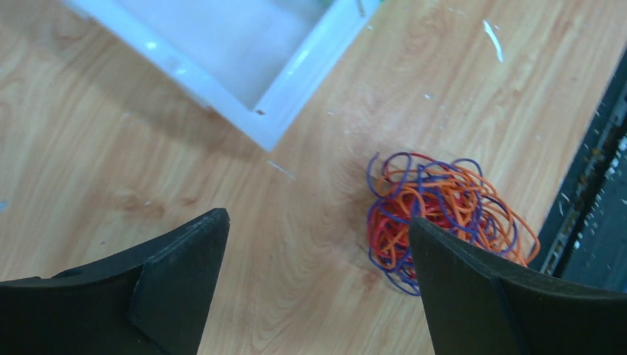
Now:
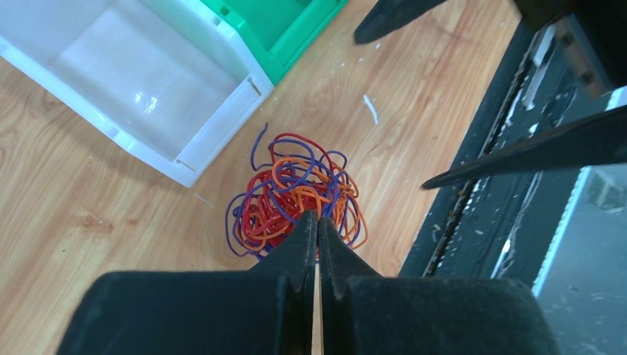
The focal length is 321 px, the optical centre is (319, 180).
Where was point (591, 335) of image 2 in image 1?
out of view
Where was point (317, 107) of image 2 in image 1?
[424, 39]
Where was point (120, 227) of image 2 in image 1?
[174, 209]
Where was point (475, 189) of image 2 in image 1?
[622, 147]
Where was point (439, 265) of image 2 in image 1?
[576, 245]
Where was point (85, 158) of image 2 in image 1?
[119, 116]
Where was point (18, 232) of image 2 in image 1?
[40, 220]
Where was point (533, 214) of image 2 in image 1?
out of view
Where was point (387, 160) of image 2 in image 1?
[514, 110]
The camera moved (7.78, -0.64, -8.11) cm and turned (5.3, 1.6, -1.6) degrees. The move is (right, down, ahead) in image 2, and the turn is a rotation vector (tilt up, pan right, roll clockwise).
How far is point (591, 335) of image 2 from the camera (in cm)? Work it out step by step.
Same point in image 1: out of view, so can't triangulate
Depth by eye ≈ 37.6 cm
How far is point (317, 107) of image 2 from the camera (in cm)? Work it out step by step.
Same point in image 1: (424, 39)
Lens distortion: small
Without the rotation = (424, 39) rotated by (-5.3, -1.6, 1.6) degrees = (414, 77)
Parallax in x = 414 − 317 = 97 px
Pixels from centre = 414 − 319 = 95 px
Depth = (focal length × move right − pixels from centre × move ahead) / parallax = (321 × 7.78 − 95 × (-8.11)) / 97 = (2497.38 − (-770.45)) / 97 = 3267.83 / 97 = 33.7 cm
